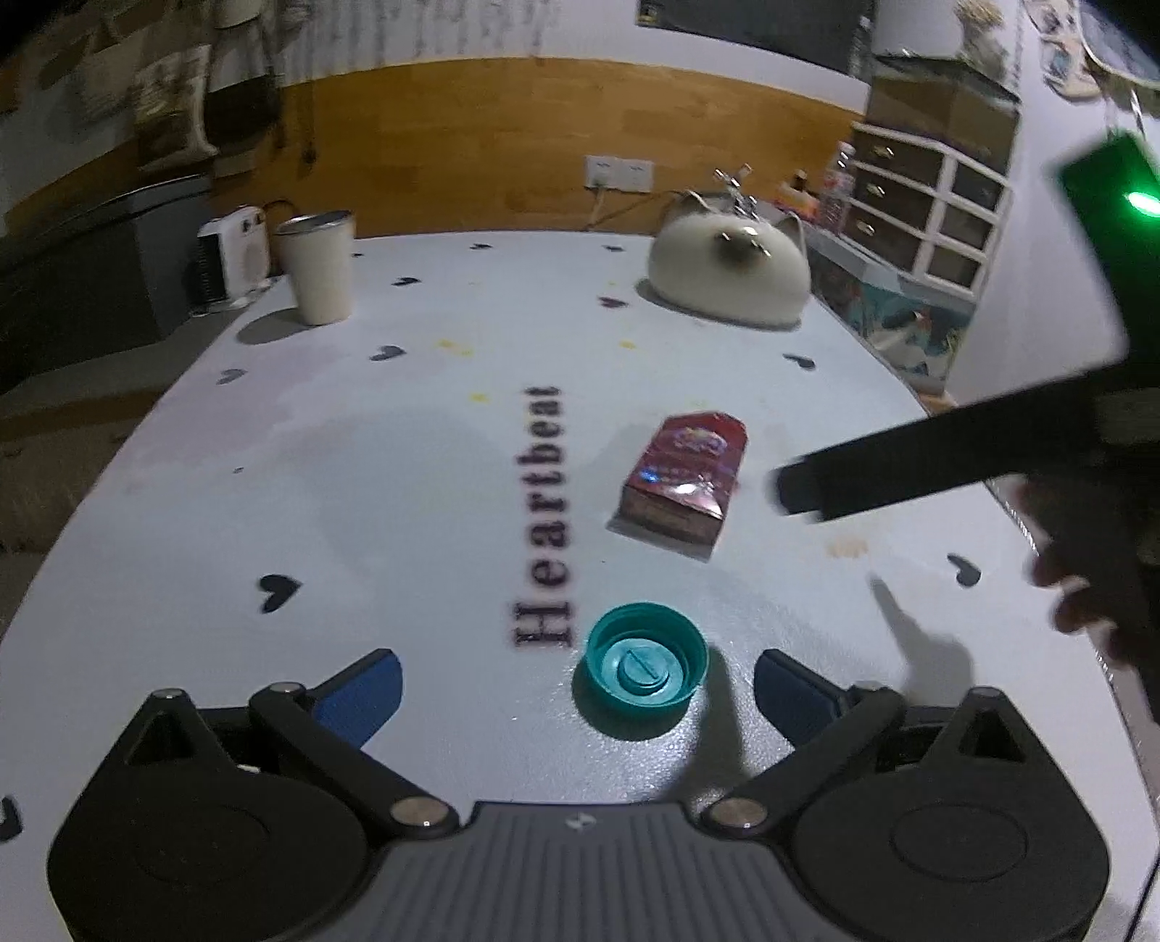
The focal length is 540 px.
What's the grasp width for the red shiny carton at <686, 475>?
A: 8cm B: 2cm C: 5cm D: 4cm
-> C
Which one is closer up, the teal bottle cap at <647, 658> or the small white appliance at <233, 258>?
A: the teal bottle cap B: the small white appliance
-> A
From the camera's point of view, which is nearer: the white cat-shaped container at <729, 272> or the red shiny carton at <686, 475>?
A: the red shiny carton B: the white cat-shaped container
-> A
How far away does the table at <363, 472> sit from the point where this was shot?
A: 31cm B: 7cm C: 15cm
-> A
